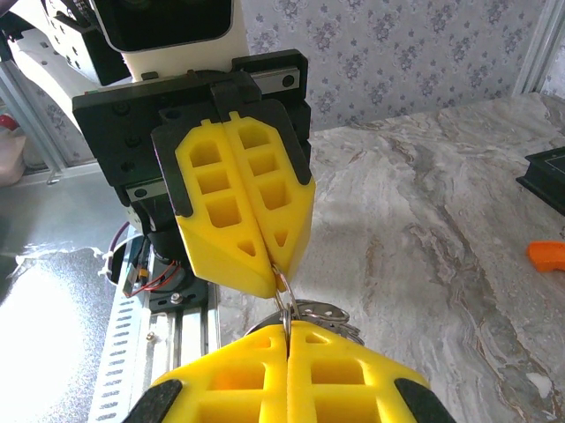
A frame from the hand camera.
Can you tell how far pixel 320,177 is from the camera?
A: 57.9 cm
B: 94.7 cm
A
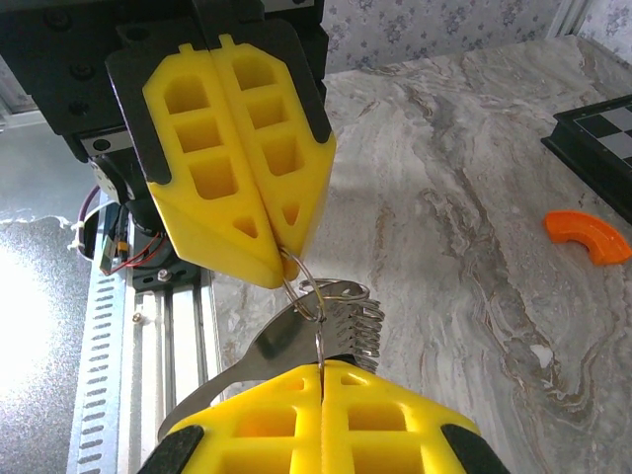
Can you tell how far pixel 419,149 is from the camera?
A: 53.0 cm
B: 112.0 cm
A
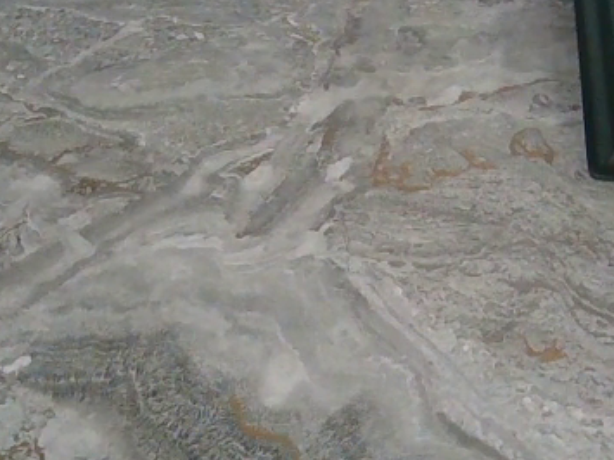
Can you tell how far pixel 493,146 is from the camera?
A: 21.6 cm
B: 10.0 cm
A
